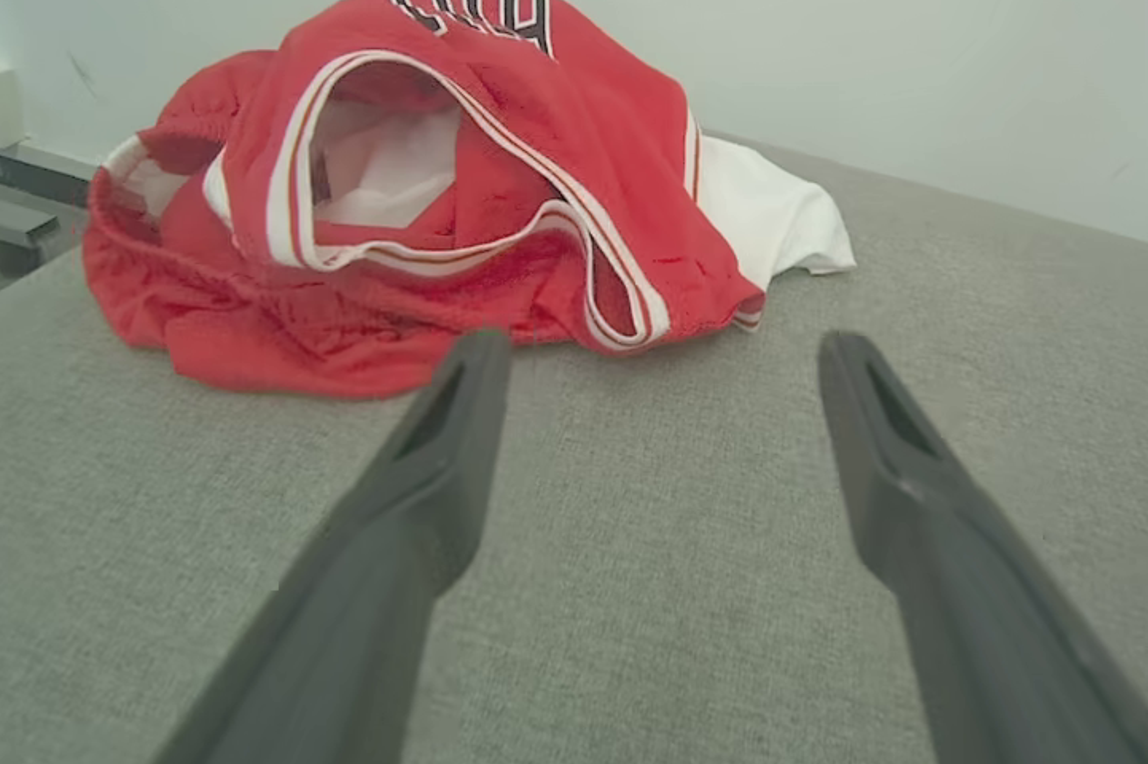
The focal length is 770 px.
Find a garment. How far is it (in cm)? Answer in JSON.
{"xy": [425, 175], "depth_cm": 29.8}
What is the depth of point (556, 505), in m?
0.244
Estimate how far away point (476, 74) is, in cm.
29.5
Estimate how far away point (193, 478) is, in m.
0.237
